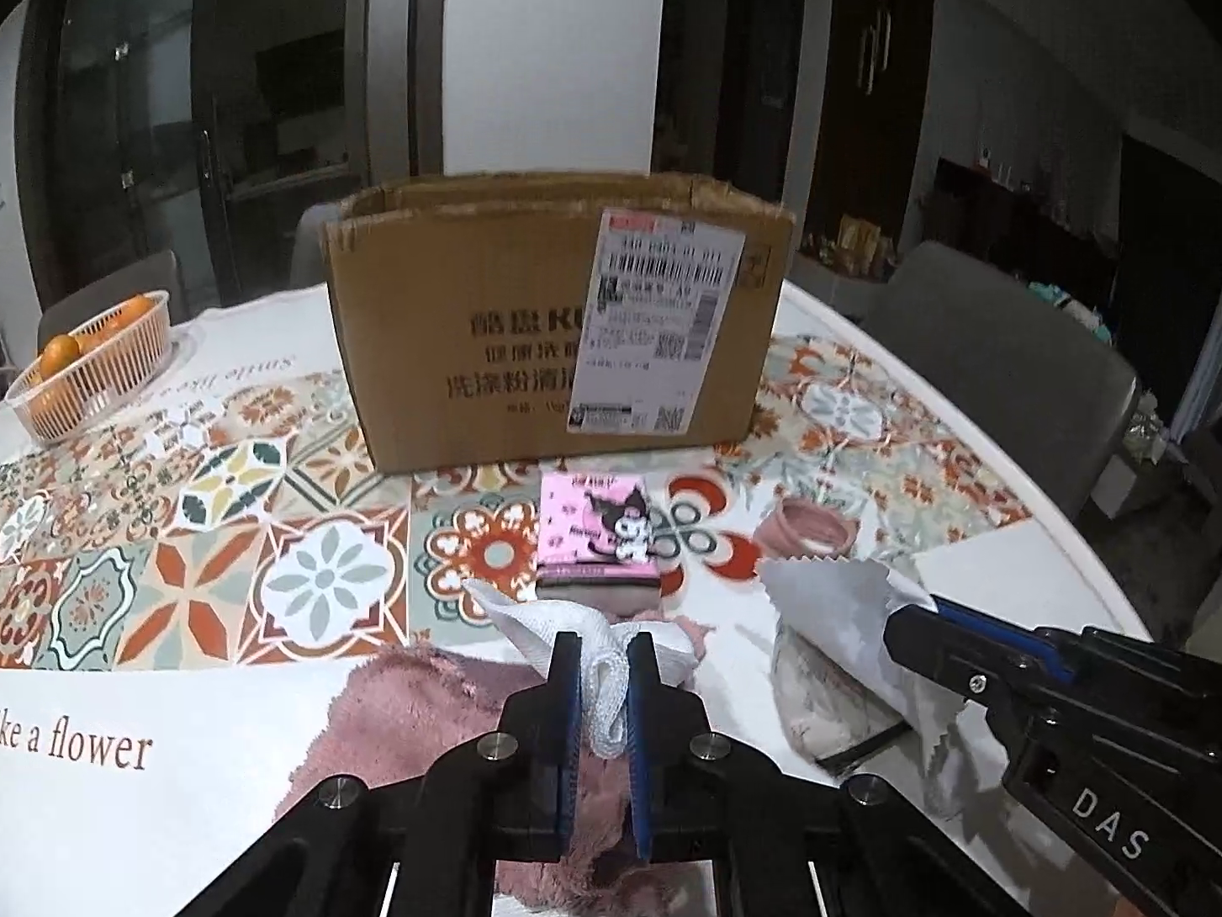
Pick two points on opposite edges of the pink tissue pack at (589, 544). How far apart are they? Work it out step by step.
Actual size: about 4.8 cm
Endpoints: (538, 543), (652, 546)
Apparent size = sqrt((652 - 538)^2 + (546 - 543)^2) = 114 px
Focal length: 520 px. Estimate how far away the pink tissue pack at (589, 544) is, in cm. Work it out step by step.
Depth = focal length * actual size / apparent size = 520 * 4.8 / 114 = 21.9 cm
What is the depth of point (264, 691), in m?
0.179
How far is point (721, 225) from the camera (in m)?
0.214
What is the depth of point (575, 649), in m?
0.120
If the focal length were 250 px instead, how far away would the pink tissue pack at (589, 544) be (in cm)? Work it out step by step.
Depth = focal length * actual size / apparent size = 250 * 4.8 / 114 = 10.5 cm
